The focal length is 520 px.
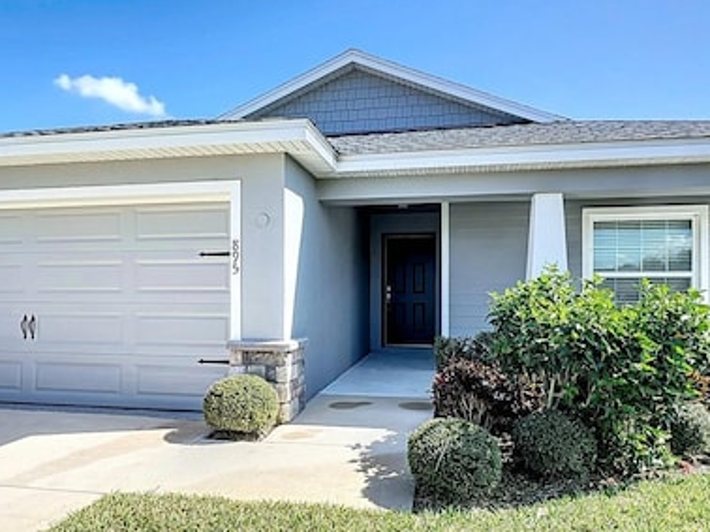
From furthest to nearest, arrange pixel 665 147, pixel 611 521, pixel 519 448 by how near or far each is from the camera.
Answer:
pixel 665 147, pixel 519 448, pixel 611 521

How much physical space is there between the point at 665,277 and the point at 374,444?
6.22 meters

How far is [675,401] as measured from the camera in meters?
4.24

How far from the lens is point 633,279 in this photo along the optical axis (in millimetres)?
8797

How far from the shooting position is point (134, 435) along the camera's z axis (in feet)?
19.1

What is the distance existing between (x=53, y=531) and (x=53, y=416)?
143 inches

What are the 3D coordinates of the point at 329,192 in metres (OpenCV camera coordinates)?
(-0.36, -1.07, 7.87)

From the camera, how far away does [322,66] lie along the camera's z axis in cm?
1228

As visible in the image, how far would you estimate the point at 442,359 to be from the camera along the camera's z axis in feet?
19.6

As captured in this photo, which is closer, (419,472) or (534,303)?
(419,472)

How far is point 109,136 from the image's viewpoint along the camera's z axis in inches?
250

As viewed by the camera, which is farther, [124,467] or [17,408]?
[17,408]

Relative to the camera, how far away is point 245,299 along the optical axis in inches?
252

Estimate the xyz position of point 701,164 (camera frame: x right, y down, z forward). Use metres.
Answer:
(4.70, -1.36, 7.05)

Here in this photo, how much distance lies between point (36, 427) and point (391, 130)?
29.8 feet

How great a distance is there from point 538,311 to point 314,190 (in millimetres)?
4041

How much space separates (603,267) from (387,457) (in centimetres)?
589

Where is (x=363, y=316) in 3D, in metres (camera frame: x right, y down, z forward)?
(0.20, 1.10, 11.17)

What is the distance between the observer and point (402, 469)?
4.63 metres

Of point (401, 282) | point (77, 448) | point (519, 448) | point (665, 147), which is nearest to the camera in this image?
point (519, 448)

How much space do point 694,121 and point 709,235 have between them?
204 cm

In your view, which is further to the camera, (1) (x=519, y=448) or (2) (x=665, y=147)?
(2) (x=665, y=147)

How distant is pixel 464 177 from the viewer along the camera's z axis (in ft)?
25.0
